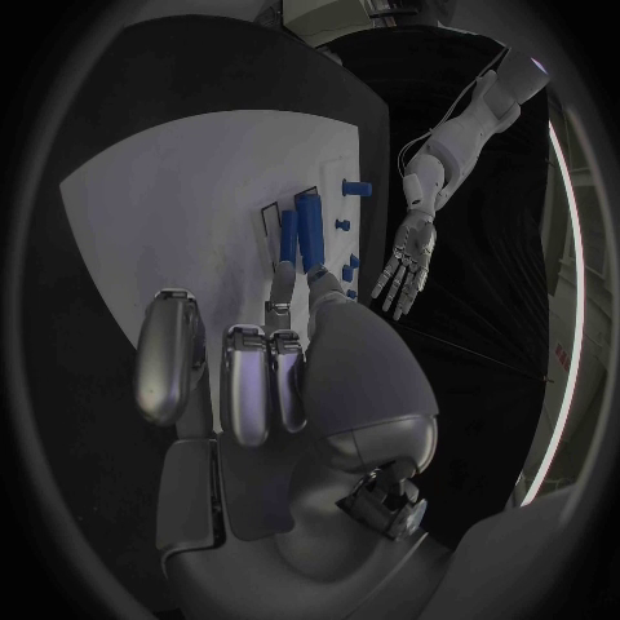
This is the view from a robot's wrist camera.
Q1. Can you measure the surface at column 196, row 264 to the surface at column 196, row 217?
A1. Approximately 2.6 cm.

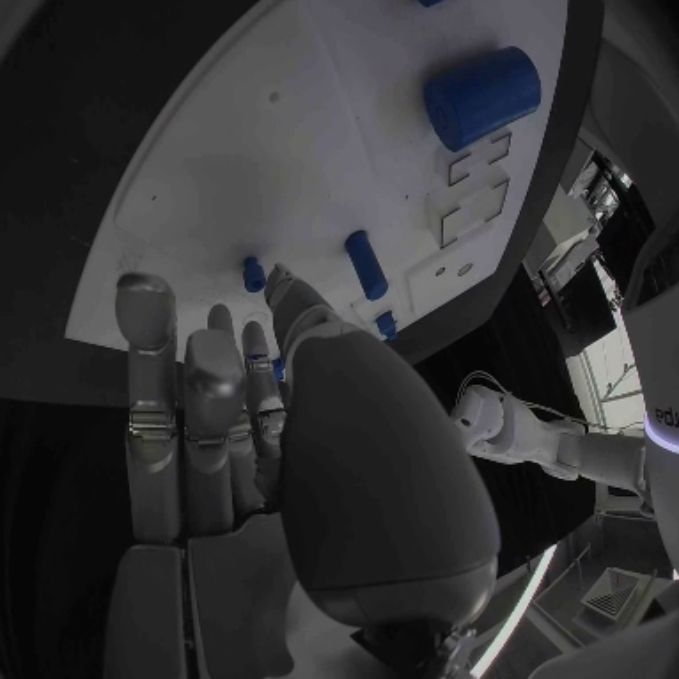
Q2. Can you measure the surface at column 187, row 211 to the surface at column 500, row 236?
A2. Approximately 33.5 cm.

